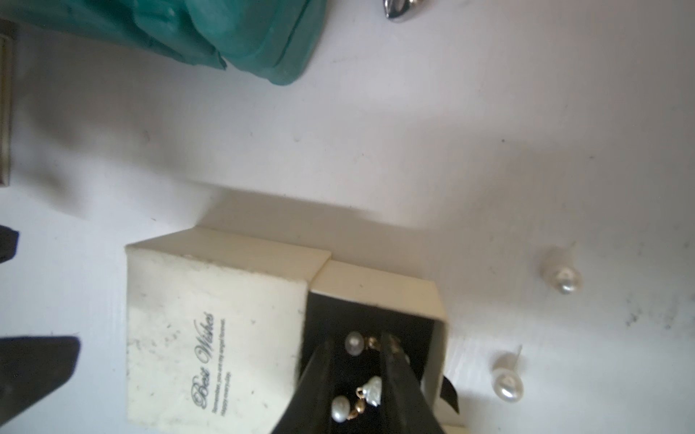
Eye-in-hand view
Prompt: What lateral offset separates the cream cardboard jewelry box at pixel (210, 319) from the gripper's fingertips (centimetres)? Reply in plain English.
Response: The horizontal offset in the image from the tool tip to the cream cardboard jewelry box at pixel (210, 319) is 5.4 cm to the left.

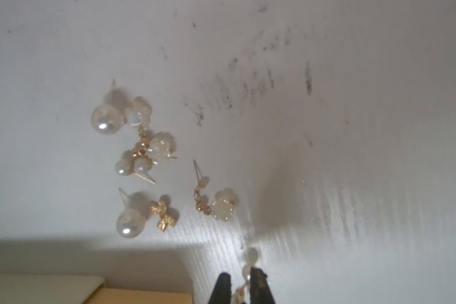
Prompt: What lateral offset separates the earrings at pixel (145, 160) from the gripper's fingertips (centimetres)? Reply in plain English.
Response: The horizontal offset in the image from the tool tip to the earrings at pixel (145, 160) is 4.2 cm to the left.

